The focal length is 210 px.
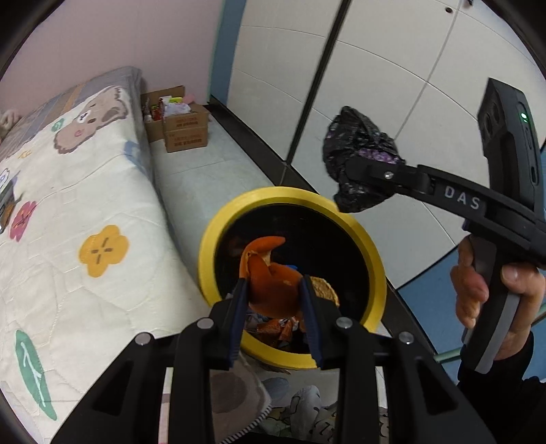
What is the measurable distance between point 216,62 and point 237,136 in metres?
0.687

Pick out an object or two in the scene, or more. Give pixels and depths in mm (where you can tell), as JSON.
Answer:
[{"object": "bear-print quilt", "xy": [68, 205]}, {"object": "yellow-rimmed bin", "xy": [293, 195], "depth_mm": 347}, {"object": "bag", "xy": [348, 138], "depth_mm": 144}, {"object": "curled orange peel", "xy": [263, 260], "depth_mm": 129}]

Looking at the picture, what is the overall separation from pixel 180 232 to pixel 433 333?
115.9 cm

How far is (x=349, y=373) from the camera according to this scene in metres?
0.049

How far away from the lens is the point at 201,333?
0.068 metres

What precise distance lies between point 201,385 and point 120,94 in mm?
501

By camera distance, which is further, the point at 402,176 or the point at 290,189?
the point at 290,189

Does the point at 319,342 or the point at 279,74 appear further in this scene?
the point at 279,74

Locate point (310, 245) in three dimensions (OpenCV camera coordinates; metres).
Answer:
(0.070, 0.025, 0.401)

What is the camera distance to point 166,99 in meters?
1.214

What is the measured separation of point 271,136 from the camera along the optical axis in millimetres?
1023

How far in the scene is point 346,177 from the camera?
15.3cm

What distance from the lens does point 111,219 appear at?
18.7cm

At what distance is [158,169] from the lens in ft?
3.468

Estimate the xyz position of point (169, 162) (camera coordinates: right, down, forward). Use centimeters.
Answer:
(-63.1, -42.3, 110.7)

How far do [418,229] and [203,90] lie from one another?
1805mm

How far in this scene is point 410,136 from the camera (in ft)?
1.565

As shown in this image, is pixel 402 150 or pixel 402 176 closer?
pixel 402 176
